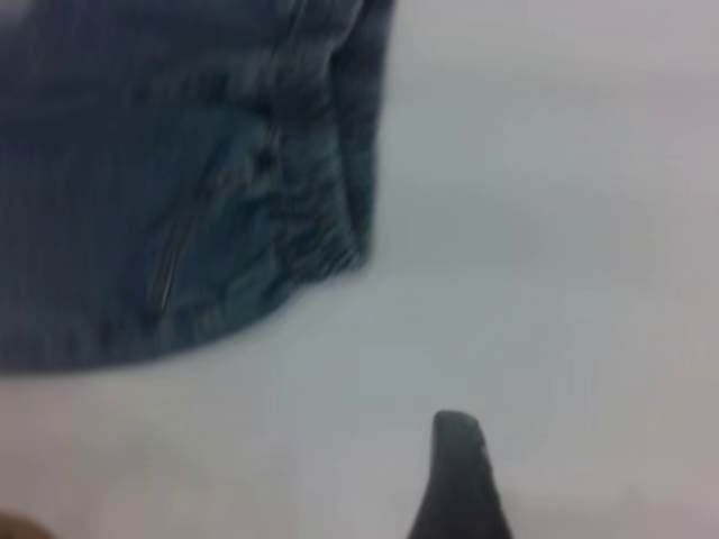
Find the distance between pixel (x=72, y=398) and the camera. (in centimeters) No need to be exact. 40
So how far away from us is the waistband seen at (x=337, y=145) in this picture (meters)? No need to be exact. 0.42
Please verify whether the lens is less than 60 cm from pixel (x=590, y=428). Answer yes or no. yes
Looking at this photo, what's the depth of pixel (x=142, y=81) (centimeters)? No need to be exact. 46
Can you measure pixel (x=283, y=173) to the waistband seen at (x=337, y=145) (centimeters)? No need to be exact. 4
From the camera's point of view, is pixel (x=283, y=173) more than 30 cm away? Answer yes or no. yes
